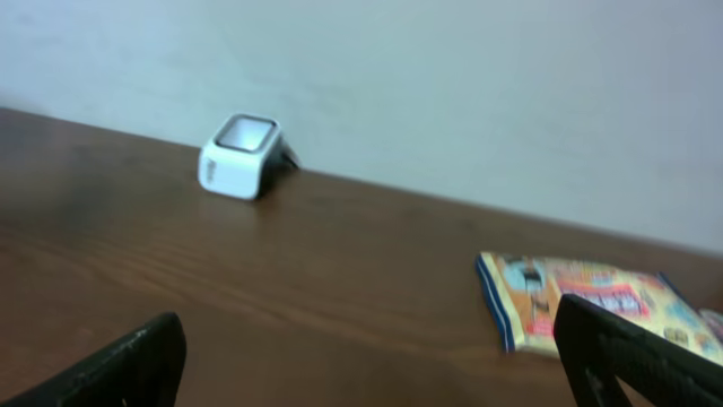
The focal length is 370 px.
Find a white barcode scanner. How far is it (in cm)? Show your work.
Location: (246, 152)
Opposite edges: (205, 187), (281, 128)
Span in the image = √((281 - 205)² + (187 - 128)²) = 96 px
Actual span ≈ 13.6 cm
Depth = focal length × actual span / span in the image = 370 × 13.6 / 96 = 52.4 cm
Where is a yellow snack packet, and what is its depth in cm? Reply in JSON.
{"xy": [525, 282], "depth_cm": 38.0}
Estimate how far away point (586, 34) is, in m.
0.490
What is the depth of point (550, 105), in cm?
53.5
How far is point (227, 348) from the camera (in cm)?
29.8
